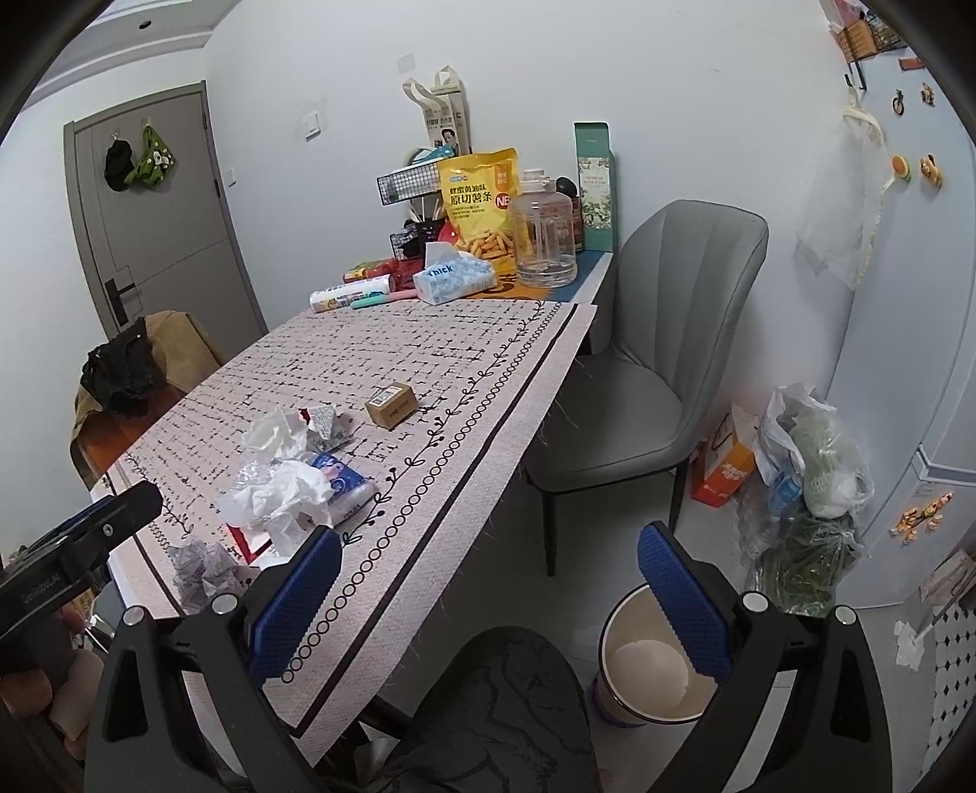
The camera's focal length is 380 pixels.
(1) When adding a border on one side to centre the white tissue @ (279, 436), which side gets the border, right or left?
1) right
2) left
Solution: 2
(2) Which way must the camera pan, right or left, for the round bin @ (645, 681) to leave the frame without ever passing the middle?
1) right
2) left
Solution: 2
